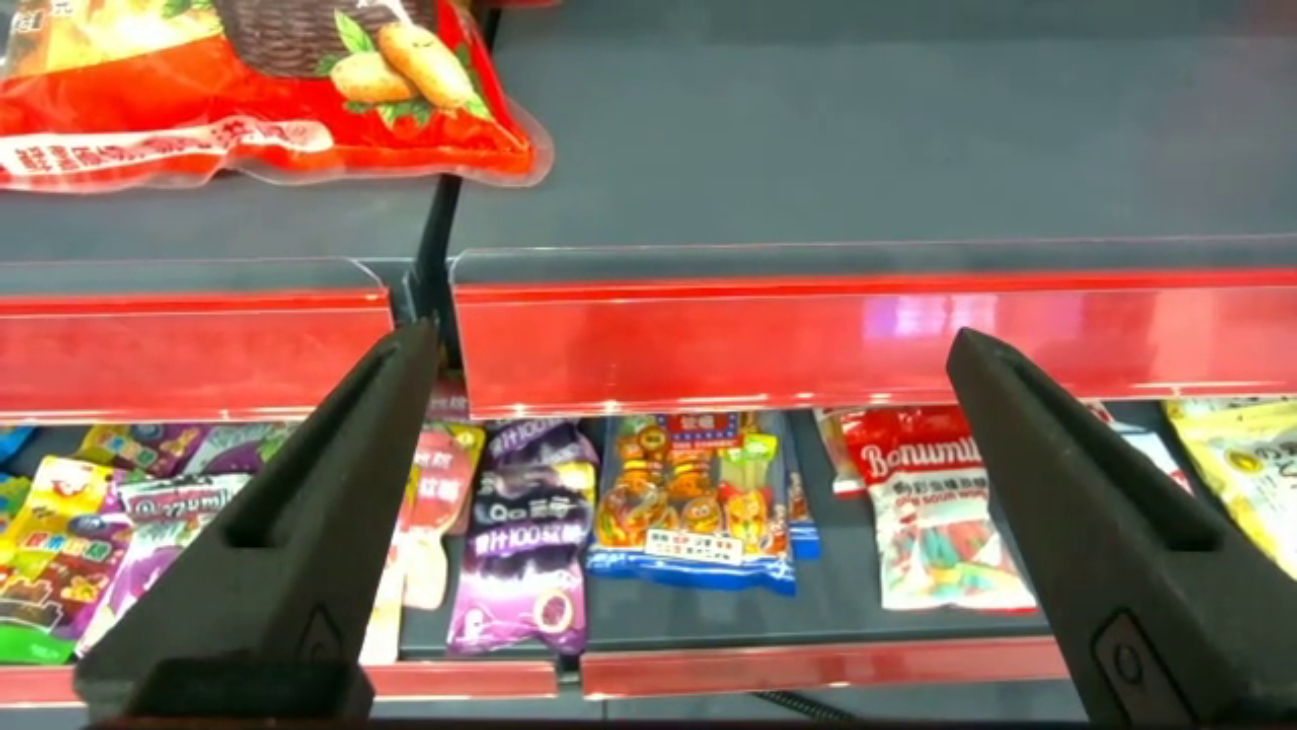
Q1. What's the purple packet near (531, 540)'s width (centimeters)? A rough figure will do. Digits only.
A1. 9

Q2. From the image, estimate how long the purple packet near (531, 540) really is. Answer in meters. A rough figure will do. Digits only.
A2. 0.13

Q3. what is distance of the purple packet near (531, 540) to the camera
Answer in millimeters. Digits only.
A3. 504

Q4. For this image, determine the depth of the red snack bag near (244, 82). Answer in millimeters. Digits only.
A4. 194

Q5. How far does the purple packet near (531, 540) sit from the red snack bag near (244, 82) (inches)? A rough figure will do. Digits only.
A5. 15

